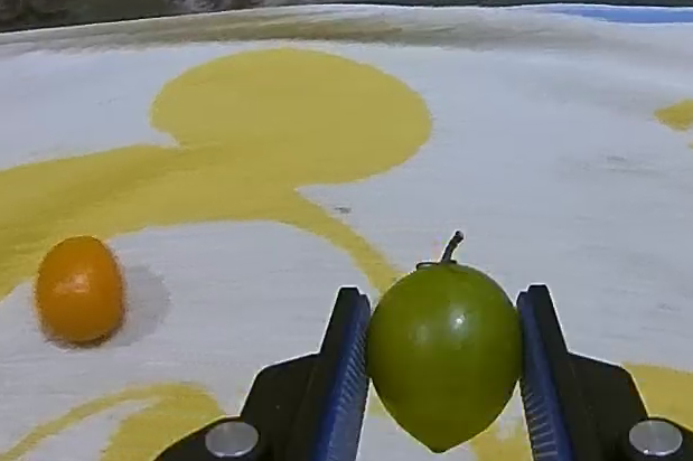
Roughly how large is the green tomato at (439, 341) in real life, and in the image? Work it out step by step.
Actual size ~ 2.9 cm
Edges: (394, 284), (498, 415)
Apparent size = sqrt((498 - 394)**2 + (415 - 284)**2) = 167 px
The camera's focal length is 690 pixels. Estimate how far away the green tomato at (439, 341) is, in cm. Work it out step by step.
Depth = focal length * actual size / apparent size = 690 * 2.9 / 167 = 12.0 cm
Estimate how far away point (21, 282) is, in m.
0.245
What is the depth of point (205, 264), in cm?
27.4
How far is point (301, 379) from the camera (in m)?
0.096
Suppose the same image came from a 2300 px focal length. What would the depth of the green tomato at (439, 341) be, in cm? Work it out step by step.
Depth = focal length * actual size / apparent size = 2300 * 2.9 / 167 = 39.9 cm
